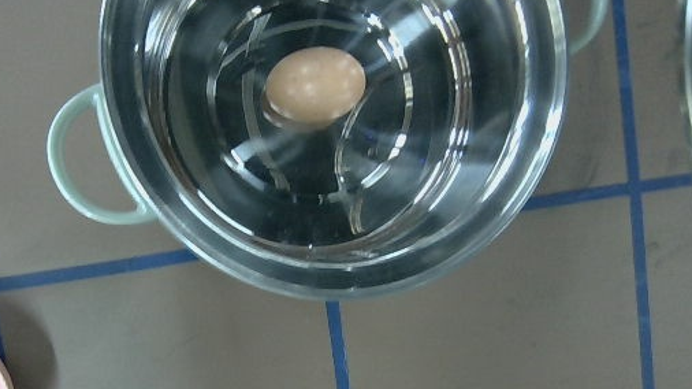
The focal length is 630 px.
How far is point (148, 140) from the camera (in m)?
0.320
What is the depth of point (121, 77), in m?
0.310
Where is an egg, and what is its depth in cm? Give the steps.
Location: (315, 85)
Edges: (274, 110), (356, 60)
Span in pixels = √((356 - 274)² + (110 - 60)²) = 96 px
True span ≈ 5.6 cm
Depth = focal length × true span / span in pixels = 630 × 5.6 / 96 = 36.8 cm
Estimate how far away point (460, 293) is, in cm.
47.4
